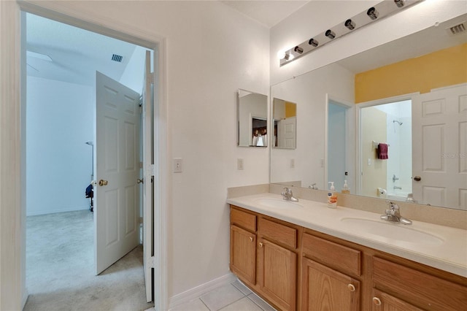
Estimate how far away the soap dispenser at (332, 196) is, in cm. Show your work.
Opposite edges: (331, 181), (333, 207)
Real size ≈ 20.8 cm
Size in pixels = √((333 − 331)² + (207 − 181)²) = 26 px
Focal length ≈ 200 px
Distance from the camera = focal length × real size ÷ size in pixels = 200 × 20.8 ÷ 26 = 160.0 cm
